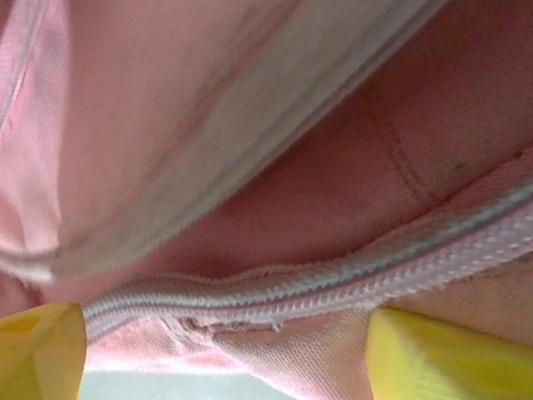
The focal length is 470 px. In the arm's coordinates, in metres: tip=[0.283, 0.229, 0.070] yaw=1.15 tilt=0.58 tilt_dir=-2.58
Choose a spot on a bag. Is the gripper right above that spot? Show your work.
Bag: pixel (217, 193)
Going straight down, the gripper lands at: (241, 314)
Error right in the image: about -0.007 m
Error up in the image: about 0.024 m
Image right, in the arm's axes = (cos(yaw), sin(yaw)) = (cos(1.15), sin(1.15)) = (0.408, 0.913)
Image up, in the arm's axes = (-sin(yaw), cos(yaw)) = (-0.913, 0.408)
Move = error right * image right + error up * image up = -0.007 * (0.408, 0.913) + 0.024 * (-0.913, 0.408) = (-0.025, 0.003) m
New position = tip + move = (0.283, 0.229) + (-0.025, 0.003) = (0.258, 0.232) m
Distance to move = sqrt((-0.025)^2 + 0.003^2) = 0.025 m
Lined up (within 0.02 m)? 0.025 >= 0.02, so no
